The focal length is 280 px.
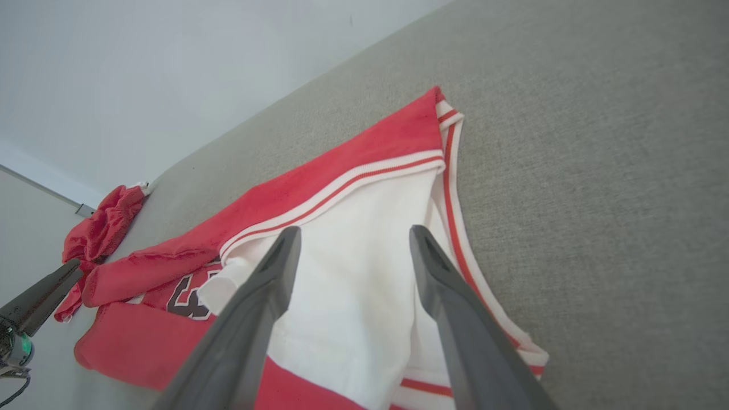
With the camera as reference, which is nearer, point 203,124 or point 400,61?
point 400,61

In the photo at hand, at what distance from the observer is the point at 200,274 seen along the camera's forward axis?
245 millimetres

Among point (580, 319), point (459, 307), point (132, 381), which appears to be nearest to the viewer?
point (459, 307)

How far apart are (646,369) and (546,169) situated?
0.285ft

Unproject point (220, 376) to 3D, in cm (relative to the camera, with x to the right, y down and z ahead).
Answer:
(-3.0, 3.6, 5.7)

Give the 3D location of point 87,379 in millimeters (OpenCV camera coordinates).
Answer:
(-320, 205, 304)

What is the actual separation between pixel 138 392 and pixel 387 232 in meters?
0.270

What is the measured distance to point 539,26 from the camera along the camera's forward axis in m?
0.191

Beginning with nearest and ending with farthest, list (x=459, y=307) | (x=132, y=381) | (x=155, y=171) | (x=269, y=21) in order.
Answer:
1. (x=459, y=307)
2. (x=132, y=381)
3. (x=269, y=21)
4. (x=155, y=171)

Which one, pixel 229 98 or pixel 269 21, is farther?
pixel 229 98

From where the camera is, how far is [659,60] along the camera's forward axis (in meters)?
0.133

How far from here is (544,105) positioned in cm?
15.4

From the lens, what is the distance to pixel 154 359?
0.708 feet

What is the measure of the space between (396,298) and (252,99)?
0.615m

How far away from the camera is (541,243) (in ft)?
0.399

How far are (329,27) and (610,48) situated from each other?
17.34 inches

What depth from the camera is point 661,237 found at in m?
0.101

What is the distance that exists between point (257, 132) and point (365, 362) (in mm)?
321

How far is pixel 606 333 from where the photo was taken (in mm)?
97

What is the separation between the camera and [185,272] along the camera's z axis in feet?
0.826

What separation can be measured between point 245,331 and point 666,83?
0.673ft

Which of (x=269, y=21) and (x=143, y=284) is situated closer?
(x=143, y=284)

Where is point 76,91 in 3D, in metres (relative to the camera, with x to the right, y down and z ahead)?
(-0.692, -0.271, 0.638)
